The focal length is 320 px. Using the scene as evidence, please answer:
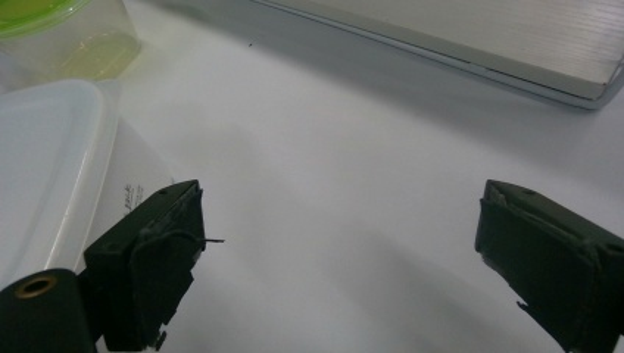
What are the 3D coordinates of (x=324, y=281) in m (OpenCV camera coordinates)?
(0.006, 0.045, 0.137)

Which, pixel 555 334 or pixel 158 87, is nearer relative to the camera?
pixel 555 334

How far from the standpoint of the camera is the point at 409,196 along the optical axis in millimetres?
150

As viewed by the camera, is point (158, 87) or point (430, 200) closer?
point (430, 200)

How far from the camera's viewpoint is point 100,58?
9.20 inches

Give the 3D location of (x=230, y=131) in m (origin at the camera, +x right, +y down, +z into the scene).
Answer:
(-0.049, -0.027, 0.194)

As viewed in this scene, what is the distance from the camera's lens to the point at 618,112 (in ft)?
0.50

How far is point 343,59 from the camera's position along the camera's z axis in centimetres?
21.0

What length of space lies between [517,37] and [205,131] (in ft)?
0.60

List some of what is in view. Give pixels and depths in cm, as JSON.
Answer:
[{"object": "white box", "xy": [50, 161], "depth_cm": 11.3}]

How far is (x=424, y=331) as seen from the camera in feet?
0.39

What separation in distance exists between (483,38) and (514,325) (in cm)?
14.4

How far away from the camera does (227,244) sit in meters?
0.15

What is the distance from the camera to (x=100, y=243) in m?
0.06

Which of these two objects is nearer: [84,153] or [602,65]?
[84,153]

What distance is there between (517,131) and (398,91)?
2.56 inches

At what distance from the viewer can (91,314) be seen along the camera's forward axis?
61 mm

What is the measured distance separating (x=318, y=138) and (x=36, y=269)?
0.13 meters
